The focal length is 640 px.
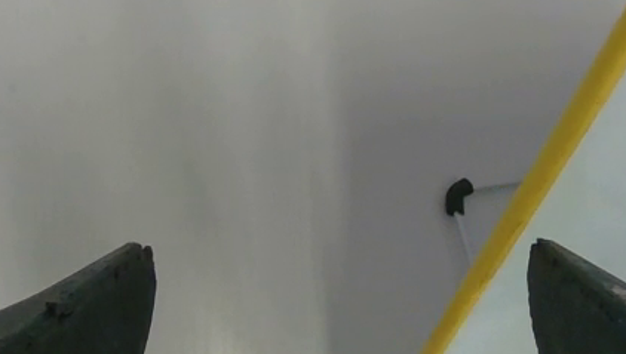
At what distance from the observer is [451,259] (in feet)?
1.250

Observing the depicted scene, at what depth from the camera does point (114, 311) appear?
0.408 ft

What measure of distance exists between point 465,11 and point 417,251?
17.2 centimetres

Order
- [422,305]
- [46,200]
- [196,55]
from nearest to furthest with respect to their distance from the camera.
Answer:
[46,200] → [196,55] → [422,305]

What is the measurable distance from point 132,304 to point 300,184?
0.715 ft

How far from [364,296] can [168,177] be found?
0.123 meters

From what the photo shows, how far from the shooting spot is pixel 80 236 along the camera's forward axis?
0.296 m

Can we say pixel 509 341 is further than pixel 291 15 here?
No

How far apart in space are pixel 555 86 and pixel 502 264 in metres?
0.303

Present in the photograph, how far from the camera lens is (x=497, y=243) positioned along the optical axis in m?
0.185

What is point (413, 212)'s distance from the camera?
376 millimetres

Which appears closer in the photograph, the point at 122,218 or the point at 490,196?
the point at 122,218

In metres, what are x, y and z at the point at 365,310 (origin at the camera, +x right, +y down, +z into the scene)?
(0.029, 0.073, 0.349)

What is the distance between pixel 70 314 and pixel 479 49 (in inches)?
14.66

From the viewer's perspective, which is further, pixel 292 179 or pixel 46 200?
pixel 292 179

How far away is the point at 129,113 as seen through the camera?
1.044 ft

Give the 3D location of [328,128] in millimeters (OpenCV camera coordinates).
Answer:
(9, -28, 364)

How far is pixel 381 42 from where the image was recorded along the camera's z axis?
0.394m

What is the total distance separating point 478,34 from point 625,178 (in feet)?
0.883

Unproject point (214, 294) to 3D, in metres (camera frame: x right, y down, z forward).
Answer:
(-0.048, 0.057, 0.316)

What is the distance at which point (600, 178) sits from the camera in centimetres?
17.6

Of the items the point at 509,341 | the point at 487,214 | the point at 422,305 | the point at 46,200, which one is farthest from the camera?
the point at 487,214

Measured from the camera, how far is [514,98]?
43.2cm
